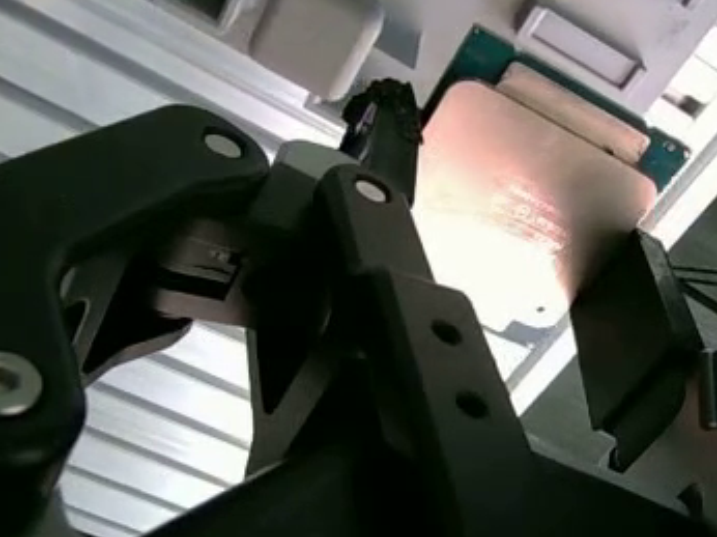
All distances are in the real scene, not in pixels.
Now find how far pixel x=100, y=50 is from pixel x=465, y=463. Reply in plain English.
About 0.356 m.
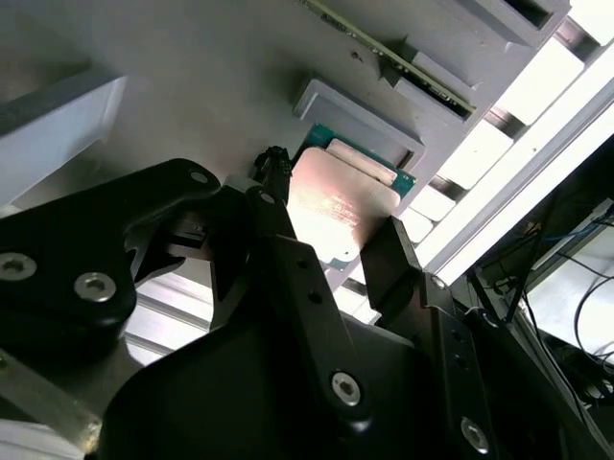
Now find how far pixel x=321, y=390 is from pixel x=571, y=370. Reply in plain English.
About 1.846 m.
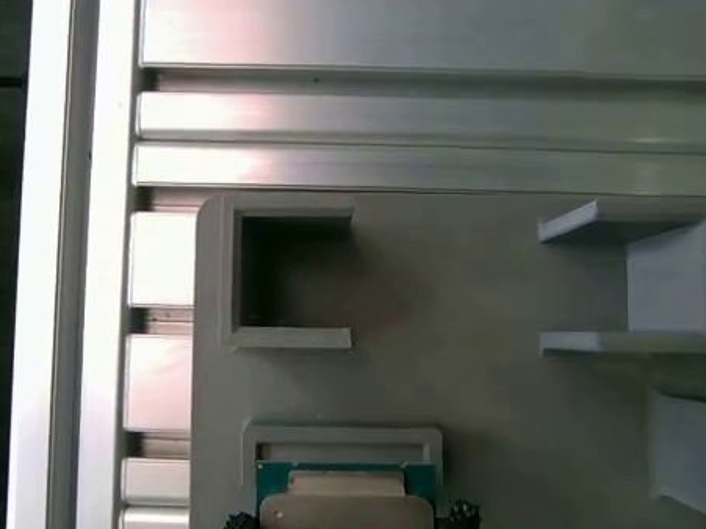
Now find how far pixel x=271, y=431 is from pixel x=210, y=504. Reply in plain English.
About 0.034 m.
